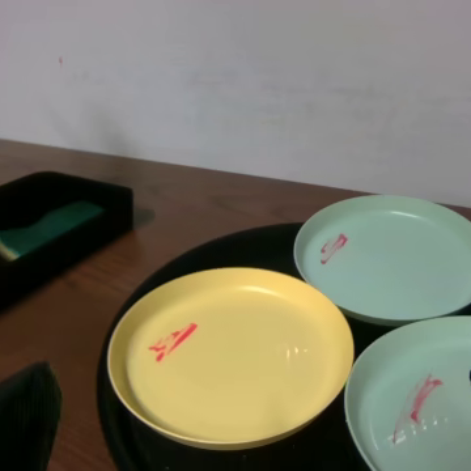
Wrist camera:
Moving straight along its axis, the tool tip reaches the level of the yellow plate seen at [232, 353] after 7.6 in.
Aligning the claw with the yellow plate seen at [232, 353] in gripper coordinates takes 0.8 in left and 6.1 in down.
